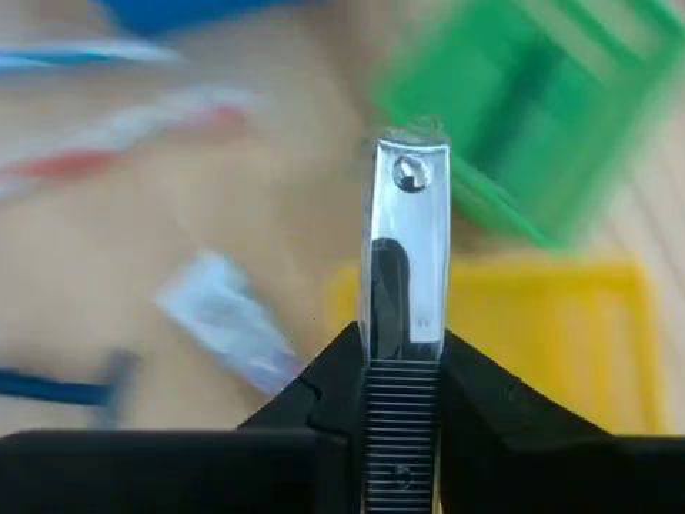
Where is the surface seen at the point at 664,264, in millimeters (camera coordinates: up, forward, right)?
(-5, 285, 204)

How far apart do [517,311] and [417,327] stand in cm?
18.3

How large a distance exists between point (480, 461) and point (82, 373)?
20.5cm

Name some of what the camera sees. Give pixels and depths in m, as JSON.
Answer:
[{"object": "silvery nail clipper", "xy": [403, 257], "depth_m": 0.081}, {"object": "yellow basket", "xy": [575, 309], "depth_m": 0.235}]

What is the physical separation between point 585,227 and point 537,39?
0.119 metres

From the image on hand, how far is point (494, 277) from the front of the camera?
0.222 metres

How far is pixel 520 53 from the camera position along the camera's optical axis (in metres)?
0.277

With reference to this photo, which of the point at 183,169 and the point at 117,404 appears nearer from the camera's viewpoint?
the point at 117,404

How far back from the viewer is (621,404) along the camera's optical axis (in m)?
0.226

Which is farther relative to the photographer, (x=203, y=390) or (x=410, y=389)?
(x=203, y=390)

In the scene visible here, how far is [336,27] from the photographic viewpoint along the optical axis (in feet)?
0.852

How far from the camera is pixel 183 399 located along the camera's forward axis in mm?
222

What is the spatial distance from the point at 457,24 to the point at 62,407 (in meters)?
0.288

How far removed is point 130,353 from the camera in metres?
0.219

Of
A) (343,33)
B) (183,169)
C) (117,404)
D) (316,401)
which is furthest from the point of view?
(343,33)

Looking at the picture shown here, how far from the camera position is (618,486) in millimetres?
36

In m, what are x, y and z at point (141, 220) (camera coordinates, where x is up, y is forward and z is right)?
(0.018, 0.228, -0.097)

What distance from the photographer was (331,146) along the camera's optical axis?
0.823ft
